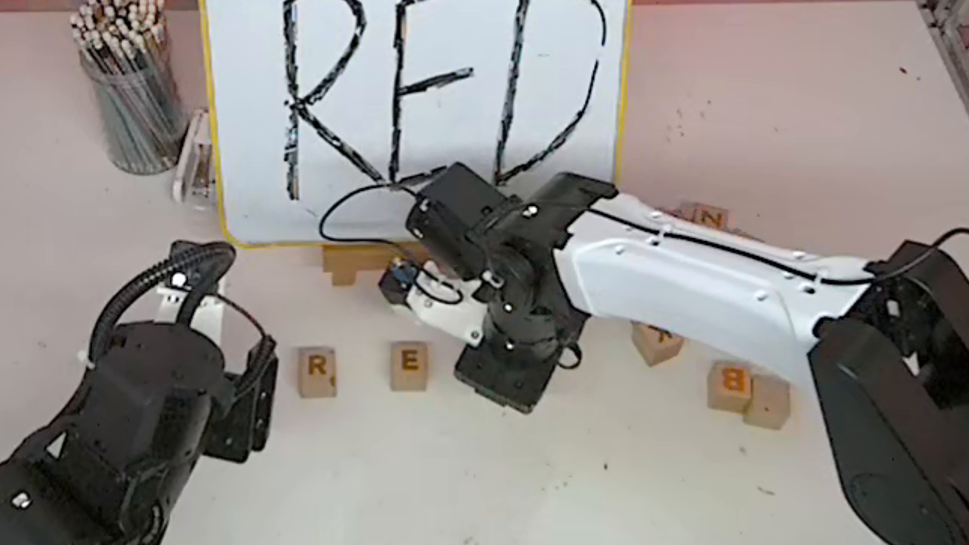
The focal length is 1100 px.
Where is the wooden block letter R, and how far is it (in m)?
(318, 372), 0.918 m
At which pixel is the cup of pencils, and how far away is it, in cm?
(122, 36), 94.7 cm
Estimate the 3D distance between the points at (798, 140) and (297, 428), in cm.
57.2
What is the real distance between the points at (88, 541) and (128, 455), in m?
0.046
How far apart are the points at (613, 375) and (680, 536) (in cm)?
13.9
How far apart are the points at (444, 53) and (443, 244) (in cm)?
19.0
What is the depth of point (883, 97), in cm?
113.9
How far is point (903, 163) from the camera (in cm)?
109.9
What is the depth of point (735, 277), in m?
0.575
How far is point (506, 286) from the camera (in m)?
0.688
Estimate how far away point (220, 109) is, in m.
0.917
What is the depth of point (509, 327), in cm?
76.3
